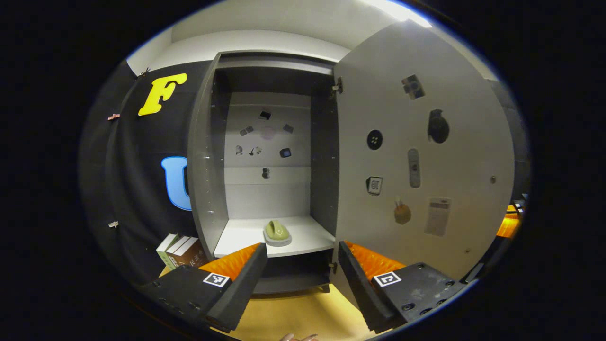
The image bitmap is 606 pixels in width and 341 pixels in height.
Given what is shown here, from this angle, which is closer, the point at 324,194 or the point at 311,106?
the point at 324,194

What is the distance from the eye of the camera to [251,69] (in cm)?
34.7

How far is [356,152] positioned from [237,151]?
0.474 m

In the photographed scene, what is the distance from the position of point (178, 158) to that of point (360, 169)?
0.785 metres

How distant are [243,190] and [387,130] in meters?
0.563

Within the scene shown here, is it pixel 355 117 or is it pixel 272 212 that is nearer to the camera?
pixel 355 117

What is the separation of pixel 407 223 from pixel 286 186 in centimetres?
52.0

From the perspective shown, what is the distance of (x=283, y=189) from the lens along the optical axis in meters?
0.637

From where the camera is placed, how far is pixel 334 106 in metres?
0.402

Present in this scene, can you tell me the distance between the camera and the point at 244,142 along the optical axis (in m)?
0.588

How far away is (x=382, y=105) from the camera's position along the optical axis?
0.216m

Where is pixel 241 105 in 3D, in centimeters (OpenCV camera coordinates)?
(-26.8, -33.9, 57.0)

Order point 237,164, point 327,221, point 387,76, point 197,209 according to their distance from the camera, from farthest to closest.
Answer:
point 237,164 → point 327,221 → point 197,209 → point 387,76

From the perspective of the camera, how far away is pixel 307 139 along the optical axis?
0.657 meters

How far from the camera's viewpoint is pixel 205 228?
298 millimetres

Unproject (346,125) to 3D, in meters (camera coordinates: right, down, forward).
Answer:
(0.109, -0.131, 0.339)

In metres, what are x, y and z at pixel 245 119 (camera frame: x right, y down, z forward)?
(-0.244, -0.263, 0.581)

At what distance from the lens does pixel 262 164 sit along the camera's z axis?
2.014 feet

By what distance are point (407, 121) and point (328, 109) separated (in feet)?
1.069

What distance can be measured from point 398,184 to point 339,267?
12.74 inches

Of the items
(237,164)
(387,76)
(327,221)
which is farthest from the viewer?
(237,164)

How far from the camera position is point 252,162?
0.601 meters

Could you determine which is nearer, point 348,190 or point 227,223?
point 348,190
